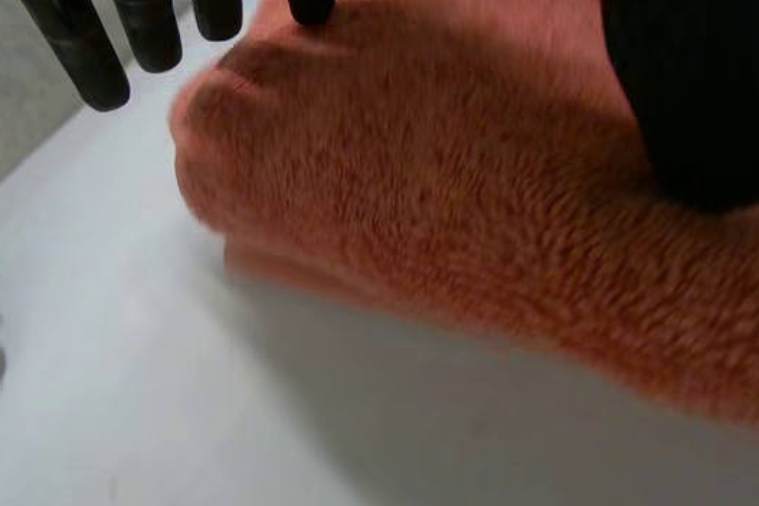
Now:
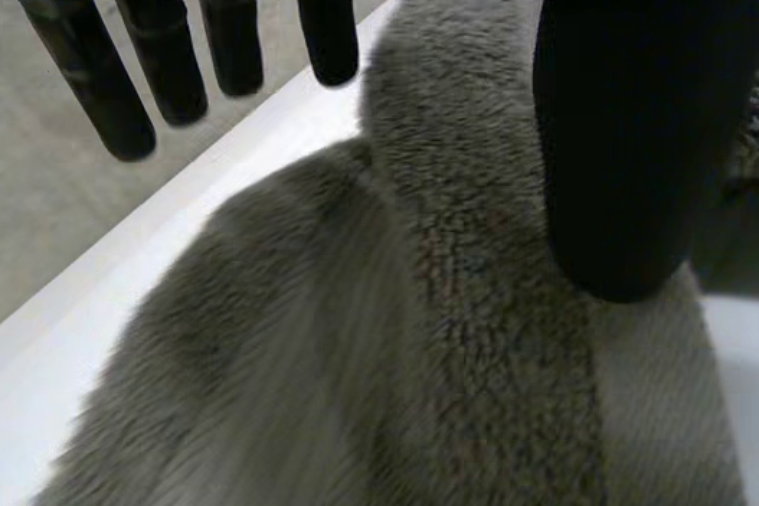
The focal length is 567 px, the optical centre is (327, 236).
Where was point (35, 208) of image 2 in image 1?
[22, 74]
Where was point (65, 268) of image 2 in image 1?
[55, 131]
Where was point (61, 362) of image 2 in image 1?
[47, 219]
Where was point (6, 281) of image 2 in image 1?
[4, 142]
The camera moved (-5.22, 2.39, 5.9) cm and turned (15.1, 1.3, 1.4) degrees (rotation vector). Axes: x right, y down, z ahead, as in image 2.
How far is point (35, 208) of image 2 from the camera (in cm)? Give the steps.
Match in image 1: (22, 74)
Lens distortion: small
Without the rotation = (22, 74) rotated by (-15.1, -1.3, -1.4) degrees = (15, 234)
Disparity in y = 234 - 208 = 26 px
Pixels from centre = 234 - 236 = -2 px
Depth = (focal length × move down - pixels from centre × move ahead) / disparity = (567 × 2.39 - (-2) × 5.9) / 26 = (1355.13 - (-11.8)) / 26 = 1366.93 / 26 = 52.6 cm
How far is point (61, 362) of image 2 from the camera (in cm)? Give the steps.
Match in image 1: (47, 219)
Lens distortion: small
Without the rotation = (47, 219) rotated by (-15.1, -1.3, -1.4) degrees = (24, 379)
Disparity in x = 24 - 61 = -37 px
Pixels from centre = 24 - 327 = -303 px
Depth = (focal length × move right - pixels from centre × move ahead) / disparity = (567 × (-5.22) - (-303) × 5.9) / (-37) = (-2959.74 - (-1787.7)) / (-37) = -1172.04 / (-37) = 31.7 cm
